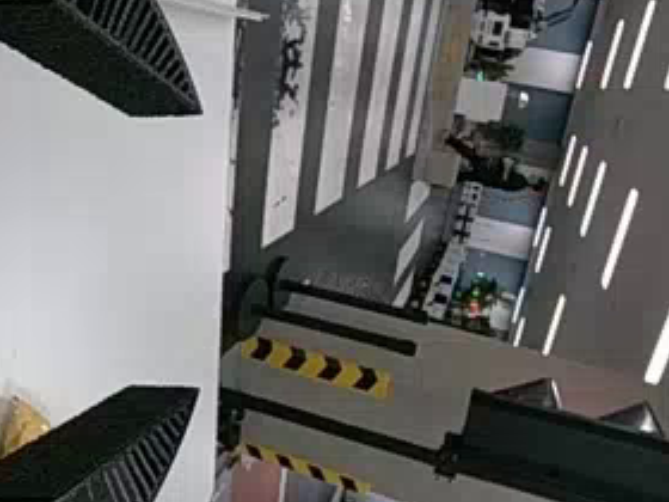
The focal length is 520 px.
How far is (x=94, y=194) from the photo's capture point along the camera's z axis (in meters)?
0.478

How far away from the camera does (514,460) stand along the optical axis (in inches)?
65.37

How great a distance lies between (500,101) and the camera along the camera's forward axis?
8369mm

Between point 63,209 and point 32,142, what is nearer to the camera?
point 32,142

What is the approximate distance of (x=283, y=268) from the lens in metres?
3.063

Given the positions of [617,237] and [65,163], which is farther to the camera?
[617,237]

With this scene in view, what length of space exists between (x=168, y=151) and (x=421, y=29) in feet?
16.792

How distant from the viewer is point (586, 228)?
8.052m

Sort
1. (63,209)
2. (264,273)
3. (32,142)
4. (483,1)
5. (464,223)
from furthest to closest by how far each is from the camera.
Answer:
(464,223) → (483,1) → (264,273) → (63,209) → (32,142)

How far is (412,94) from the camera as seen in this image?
17.496 ft

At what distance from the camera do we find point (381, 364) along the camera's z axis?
2.758 meters

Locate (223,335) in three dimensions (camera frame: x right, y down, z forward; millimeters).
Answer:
(-525, 409, 2558)

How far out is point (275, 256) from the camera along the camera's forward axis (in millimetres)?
2959

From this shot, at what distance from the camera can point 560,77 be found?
1349.6cm

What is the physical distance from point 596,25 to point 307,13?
12.926 m

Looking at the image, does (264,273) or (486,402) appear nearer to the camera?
(486,402)

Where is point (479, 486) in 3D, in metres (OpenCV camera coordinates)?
(0.729, 1.185, 2.535)

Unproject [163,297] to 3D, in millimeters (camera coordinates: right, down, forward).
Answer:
(-194, 54, 617)

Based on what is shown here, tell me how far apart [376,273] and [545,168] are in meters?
10.082

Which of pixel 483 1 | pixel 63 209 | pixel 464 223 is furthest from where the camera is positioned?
pixel 464 223

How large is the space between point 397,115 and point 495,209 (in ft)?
34.547

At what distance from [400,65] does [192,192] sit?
14.225ft

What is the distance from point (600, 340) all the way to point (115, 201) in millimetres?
6215
